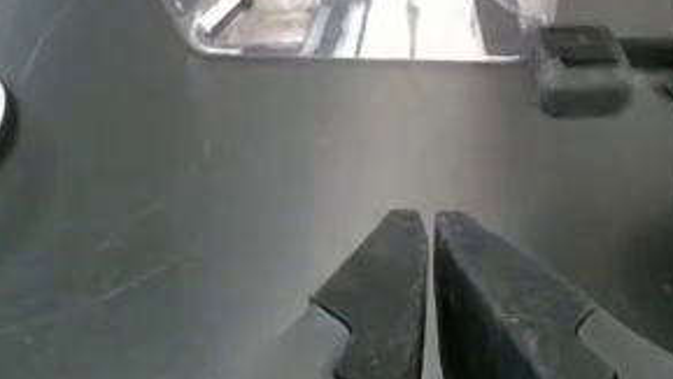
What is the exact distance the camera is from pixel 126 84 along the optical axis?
1.592 feet

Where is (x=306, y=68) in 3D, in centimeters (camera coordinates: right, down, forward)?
(-1.9, -7.7, 47.1)

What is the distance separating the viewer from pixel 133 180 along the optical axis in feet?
1.435

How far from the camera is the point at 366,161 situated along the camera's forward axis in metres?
0.420

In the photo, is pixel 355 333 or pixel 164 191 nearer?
pixel 355 333

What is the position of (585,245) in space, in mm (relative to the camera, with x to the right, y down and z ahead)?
(122, 27, 370)

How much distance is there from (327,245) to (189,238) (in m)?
0.075

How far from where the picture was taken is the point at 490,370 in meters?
0.077

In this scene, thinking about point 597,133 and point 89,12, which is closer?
point 597,133

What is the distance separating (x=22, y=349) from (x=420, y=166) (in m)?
0.222

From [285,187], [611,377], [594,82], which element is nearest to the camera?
[611,377]

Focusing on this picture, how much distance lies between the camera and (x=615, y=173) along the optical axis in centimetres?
39.2

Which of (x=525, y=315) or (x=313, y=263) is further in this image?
(x=313, y=263)

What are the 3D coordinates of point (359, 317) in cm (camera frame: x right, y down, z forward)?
(0.2, 1.2, 7.3)

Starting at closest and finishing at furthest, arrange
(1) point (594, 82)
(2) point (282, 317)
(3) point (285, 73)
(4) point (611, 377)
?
(4) point (611, 377) → (1) point (594, 82) → (2) point (282, 317) → (3) point (285, 73)

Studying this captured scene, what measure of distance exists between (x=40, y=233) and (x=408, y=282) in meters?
0.383

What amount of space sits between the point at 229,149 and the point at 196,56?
8.8 cm

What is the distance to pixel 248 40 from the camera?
0.480 meters

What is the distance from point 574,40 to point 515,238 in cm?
11.5

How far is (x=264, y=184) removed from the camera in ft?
1.385

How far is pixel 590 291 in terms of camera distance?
355 millimetres

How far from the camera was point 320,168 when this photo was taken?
1.388ft

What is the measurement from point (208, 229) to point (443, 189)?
0.127 metres
